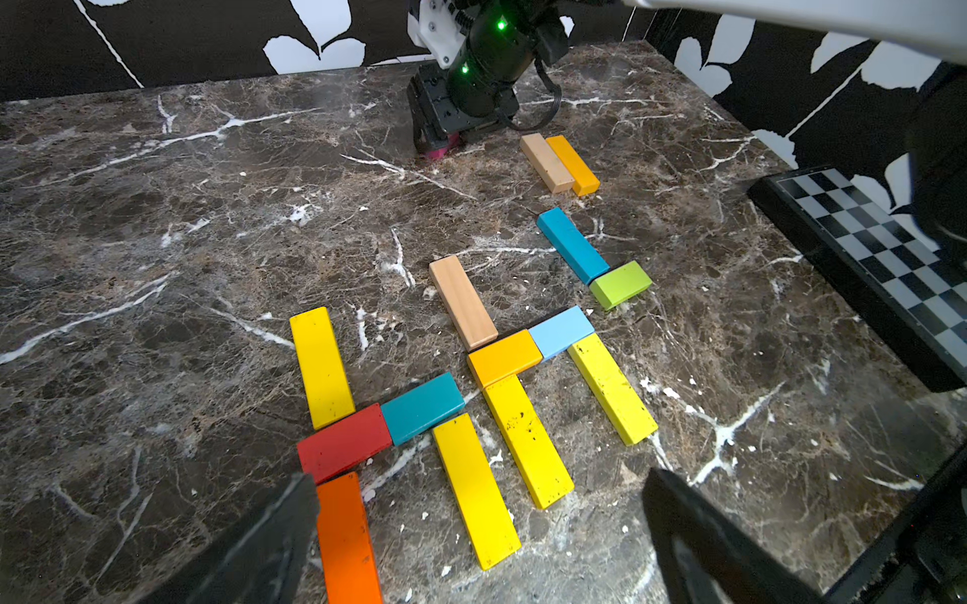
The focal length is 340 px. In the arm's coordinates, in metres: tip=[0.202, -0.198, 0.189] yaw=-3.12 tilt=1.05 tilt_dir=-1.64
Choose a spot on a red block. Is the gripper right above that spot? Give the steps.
Red block: at (354, 439)
Where the gripper would land: (437, 511)
Error right in the picture ≈ -0.063 m
Error up in the picture ≈ 0.040 m
Picture right, in the arm's axes = (cos(yaw), sin(yaw)) = (cos(-3.12), sin(-3.12)) = (-1.000, -0.022)
Picture up, in the arm's axes = (-sin(yaw), cos(yaw)) = (0.022, -1.000)
Move = error right * picture right + error up * picture up = -0.063 * (-1.000, -0.022) + 0.040 * (0.022, -1.000) = (0.064, -0.039) m
Goal = tip + move = (0.202, -0.198) + (0.064, -0.039) = (0.266, -0.237) m
Distance to move = sqrt(0.064^2 + (-0.039)^2) = 0.075 m
Lined up (within 0.02 m)? 0.075 >= 0.02, so no
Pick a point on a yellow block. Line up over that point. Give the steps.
Yellow block: at (485, 512)
Where the gripper would land: (437, 511)
Error right in the picture ≈ 0.032 m
Error up in the picture ≈ -0.002 m
Picture right, in the arm's axes = (cos(yaw), sin(yaw)) = (cos(-3.12), sin(-3.12)) = (-1.000, -0.022)
Picture up, in the arm's axes = (-sin(yaw), cos(yaw)) = (0.022, -1.000)
Move = error right * picture right + error up * picture up = 0.032 * (-1.000, -0.022) + (-0.002) * (0.022, -1.000) = (-0.032, 0.001) m
Goal = tip + move = (0.202, -0.198) + (-0.032, 0.001) = (0.170, -0.197) m
Distance to move = sqrt((-0.032)^2 + 0.001^2) = 0.032 m
Lined up before the move (within 0.02 m)? 0.032 >= 0.02, so no
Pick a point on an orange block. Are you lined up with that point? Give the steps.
Orange block: at (344, 527)
Where the gripper would land: (437, 511)
Error right in the picture ≈ -0.060 m
Error up in the picture ≈ -0.009 m
Picture right, in the arm's axes = (cos(yaw), sin(yaw)) = (cos(-3.12), sin(-3.12)) = (-1.000, -0.022)
Picture up, in the arm's axes = (-sin(yaw), cos(yaw)) = (0.022, -1.000)
Move = error right * picture right + error up * picture up = -0.060 * (-1.000, -0.022) + (-0.009) * (0.022, -1.000) = (0.060, 0.010) m
Goal = tip + move = (0.202, -0.198) + (0.060, 0.010) = (0.262, -0.188) m
Distance to move = sqrt(0.060^2 + 0.010^2) = 0.061 m
Lined up (within 0.02 m)? 0.061 >= 0.02, so no
